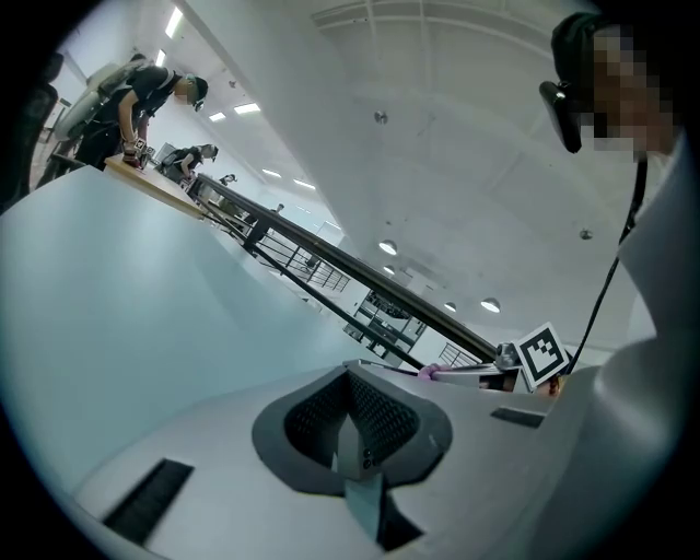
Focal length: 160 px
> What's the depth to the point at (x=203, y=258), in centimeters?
~36.8 centimeters
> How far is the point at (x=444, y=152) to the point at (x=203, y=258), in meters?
~3.214 meters
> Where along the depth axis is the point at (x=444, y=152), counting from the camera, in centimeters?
~204.3 centimeters
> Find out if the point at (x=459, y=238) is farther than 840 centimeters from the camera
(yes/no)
no
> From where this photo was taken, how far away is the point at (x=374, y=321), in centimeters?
~652.3 centimeters
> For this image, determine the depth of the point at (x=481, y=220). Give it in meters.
~2.609 meters
